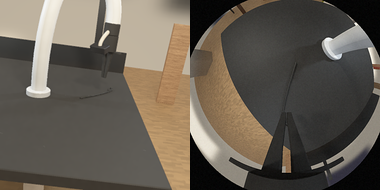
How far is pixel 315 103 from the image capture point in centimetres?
20.2

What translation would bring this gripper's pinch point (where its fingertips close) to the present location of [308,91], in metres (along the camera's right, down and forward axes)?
(0.073, -0.051, 0.064)

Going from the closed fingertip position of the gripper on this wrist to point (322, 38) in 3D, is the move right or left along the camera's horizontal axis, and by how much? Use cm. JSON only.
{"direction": "right", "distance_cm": 13.8}

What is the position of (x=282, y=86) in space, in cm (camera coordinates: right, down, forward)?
(-0.9, -2.6, 18.6)

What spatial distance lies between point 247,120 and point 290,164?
1950mm

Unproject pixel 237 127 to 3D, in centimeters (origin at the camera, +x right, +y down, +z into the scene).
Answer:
(-130.0, 90.2, 121.4)

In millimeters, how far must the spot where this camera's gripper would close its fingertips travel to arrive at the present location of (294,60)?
149

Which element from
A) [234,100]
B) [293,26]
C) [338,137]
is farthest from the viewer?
[234,100]

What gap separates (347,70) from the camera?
16.6 cm

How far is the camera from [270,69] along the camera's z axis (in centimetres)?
17.3

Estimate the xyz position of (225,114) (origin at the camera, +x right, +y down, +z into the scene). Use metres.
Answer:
(-1.585, 0.522, 1.108)

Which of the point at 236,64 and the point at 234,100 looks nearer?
the point at 236,64

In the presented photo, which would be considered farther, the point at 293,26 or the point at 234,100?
the point at 234,100

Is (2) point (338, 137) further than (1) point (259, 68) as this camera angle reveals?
Yes

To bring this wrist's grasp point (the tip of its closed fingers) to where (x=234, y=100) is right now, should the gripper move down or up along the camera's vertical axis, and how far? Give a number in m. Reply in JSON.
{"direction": "down", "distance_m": 0.074}

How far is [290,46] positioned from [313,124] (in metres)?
0.299

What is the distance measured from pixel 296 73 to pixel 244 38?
9.47 inches

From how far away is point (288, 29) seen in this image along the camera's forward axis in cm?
13.2

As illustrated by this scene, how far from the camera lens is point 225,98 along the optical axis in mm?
988

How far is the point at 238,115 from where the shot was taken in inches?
43.17

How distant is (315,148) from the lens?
29.7cm

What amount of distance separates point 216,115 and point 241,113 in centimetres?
141.4

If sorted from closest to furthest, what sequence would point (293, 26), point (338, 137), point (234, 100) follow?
point (293, 26)
point (338, 137)
point (234, 100)

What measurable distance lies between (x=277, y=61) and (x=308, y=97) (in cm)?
14.7

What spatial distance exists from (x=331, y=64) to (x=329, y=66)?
0.012 m

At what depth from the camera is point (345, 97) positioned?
0.198 m

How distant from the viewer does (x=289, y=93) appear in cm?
19.2
